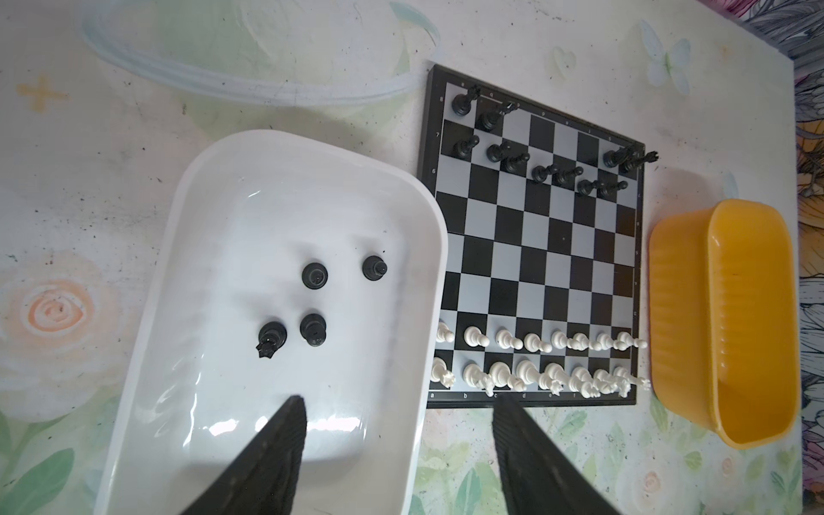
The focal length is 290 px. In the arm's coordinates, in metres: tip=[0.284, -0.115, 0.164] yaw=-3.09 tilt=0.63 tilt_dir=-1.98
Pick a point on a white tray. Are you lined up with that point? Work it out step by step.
White tray: pixel (267, 200)
Going straight down, the gripper lands at: (342, 332)
Offset right in the image: about -0.059 m
Offset up in the image: about 0.097 m
Image right, in the arm's axes = (cos(yaw), sin(yaw)) = (cos(-3.09), sin(-3.09)) = (-0.999, -0.052)
Image up, in the arm's axes = (-sin(yaw), cos(yaw)) = (0.052, -0.999)
Move = offset right * image right + offset up * image up = -0.059 * (-0.999, -0.052) + 0.097 * (0.052, -0.999) = (0.064, -0.094) m
Target = tip + move = (0.284, -0.115) + (0.064, -0.094) = (0.348, -0.209) m
Distance to move = sqrt(0.064^2 + (-0.094)^2) = 0.114 m
Lined up (within 0.02 m)? 0.114 >= 0.02, so no
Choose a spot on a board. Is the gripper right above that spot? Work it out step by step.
Board: pixel (534, 249)
Going straight down, the gripper lands at: (342, 332)
Offset right in the image: about 0.187 m
Offset up in the image: about 0.065 m
Image right, in the arm's axes = (cos(yaw), sin(yaw)) = (cos(-3.09), sin(-3.09)) = (-0.999, -0.052)
Image up, in the arm's axes = (-sin(yaw), cos(yaw)) = (0.052, -0.999)
Move = offset right * image right + offset up * image up = 0.187 * (-0.999, -0.052) + 0.065 * (0.052, -0.999) = (-0.183, -0.075) m
Target = tip + move = (0.284, -0.115) + (-0.183, -0.075) = (0.101, -0.190) m
Distance to move = sqrt((-0.183)^2 + (-0.075)^2) = 0.198 m
Lined up (within 0.02 m)? 0.198 >= 0.02, so no
